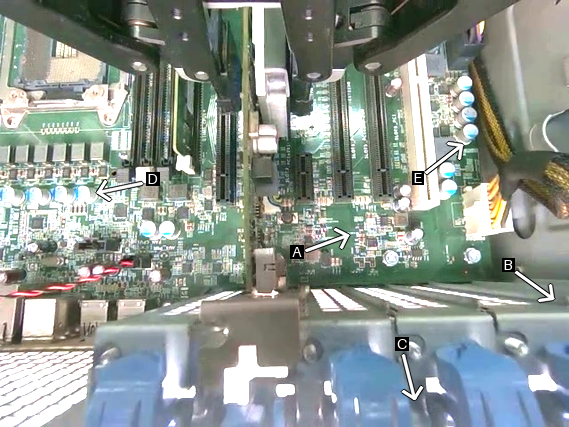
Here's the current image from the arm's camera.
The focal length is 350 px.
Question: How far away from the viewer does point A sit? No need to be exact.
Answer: 183 millimetres

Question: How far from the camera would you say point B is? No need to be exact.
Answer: 89 millimetres

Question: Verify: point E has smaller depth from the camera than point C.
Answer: No

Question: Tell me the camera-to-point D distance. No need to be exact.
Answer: 190 millimetres

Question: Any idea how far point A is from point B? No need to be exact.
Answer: 101 millimetres

